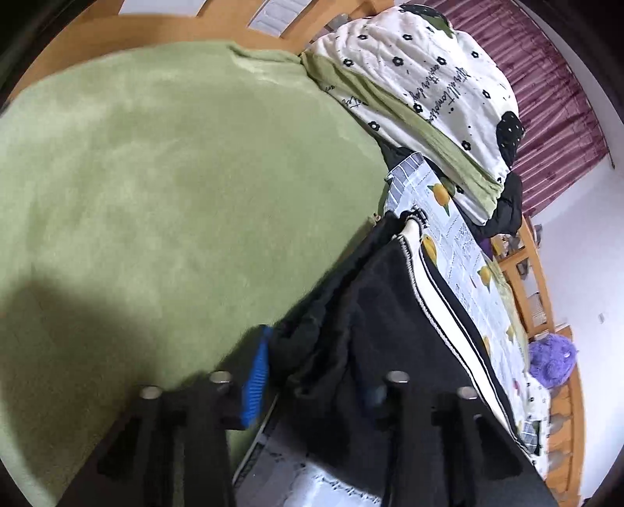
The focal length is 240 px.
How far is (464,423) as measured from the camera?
0.050 m

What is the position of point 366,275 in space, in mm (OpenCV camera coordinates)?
(39, 3, 157)

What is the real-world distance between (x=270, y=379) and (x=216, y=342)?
3.1 centimetres

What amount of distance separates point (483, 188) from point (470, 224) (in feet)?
0.351

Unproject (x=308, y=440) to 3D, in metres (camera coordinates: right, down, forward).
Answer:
(0.000, 0.079, 0.092)

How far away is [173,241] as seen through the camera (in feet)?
0.343

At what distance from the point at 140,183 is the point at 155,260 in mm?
49

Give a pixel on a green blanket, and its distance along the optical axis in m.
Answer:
[156, 176], 0.111 m

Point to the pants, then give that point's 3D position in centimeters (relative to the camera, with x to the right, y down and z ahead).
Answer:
[390, 319], at (5.8, 3.5, 16.0)

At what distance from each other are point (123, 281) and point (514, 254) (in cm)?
135.5

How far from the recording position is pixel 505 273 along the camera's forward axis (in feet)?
3.056

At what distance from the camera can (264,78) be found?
0.280m

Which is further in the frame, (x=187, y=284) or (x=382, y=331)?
(x=382, y=331)

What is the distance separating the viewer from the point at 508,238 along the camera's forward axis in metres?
1.499

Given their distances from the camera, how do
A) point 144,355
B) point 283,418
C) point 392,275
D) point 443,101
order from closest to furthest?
1. point 144,355
2. point 283,418
3. point 392,275
4. point 443,101

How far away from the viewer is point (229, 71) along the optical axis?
0.724 feet

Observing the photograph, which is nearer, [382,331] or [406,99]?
[382,331]

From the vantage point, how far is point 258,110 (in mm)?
217

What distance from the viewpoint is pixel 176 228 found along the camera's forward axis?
0.108 m
